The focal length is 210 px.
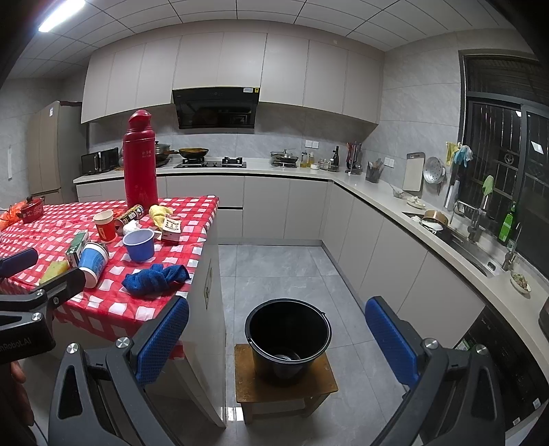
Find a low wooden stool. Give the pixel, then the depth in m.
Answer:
(285,386), 0.576 m

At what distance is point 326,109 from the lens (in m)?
1.82

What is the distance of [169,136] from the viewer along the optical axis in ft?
6.63

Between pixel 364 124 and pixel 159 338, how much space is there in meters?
2.77

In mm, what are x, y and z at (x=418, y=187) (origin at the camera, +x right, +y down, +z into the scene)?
(1186, -406, 1430)

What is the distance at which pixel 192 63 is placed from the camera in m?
1.42

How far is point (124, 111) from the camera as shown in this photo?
1496 mm

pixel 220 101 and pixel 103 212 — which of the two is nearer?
pixel 103 212

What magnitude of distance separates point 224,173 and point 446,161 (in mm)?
1853

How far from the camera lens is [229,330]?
4.081 feet

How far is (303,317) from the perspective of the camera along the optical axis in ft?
2.11

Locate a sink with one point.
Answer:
[470,250]

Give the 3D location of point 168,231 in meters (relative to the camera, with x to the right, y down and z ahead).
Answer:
(-0.269, -0.012, 0.478)

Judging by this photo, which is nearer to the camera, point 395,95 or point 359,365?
point 359,365

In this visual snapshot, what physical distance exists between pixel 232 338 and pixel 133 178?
1057 mm

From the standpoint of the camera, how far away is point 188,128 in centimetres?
199.1

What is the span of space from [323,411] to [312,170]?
6.978ft

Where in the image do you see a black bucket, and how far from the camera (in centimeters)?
(288, 335), 68.6 centimeters

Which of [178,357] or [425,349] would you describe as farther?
[178,357]

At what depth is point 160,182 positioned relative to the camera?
1.75 metres
